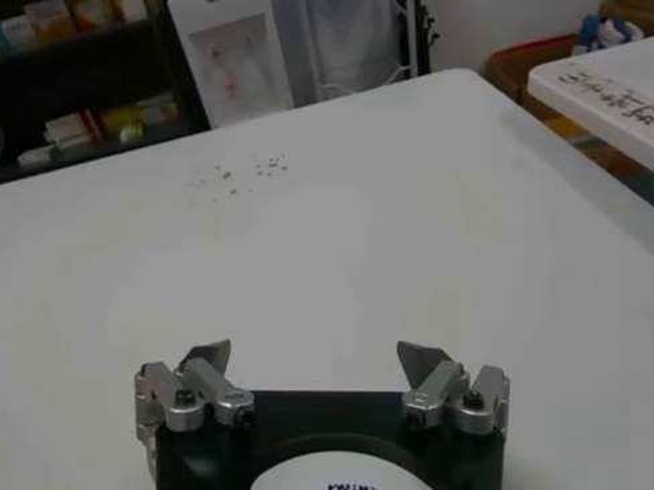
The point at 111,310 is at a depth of 35.3 centimeters.
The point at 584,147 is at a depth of 40.9 centimeters.
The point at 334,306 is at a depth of 31.3 centimeters.
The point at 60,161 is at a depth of 155.0 centimeters.
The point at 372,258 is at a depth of 34.5 centimeters.
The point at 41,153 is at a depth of 158.9 centimeters.
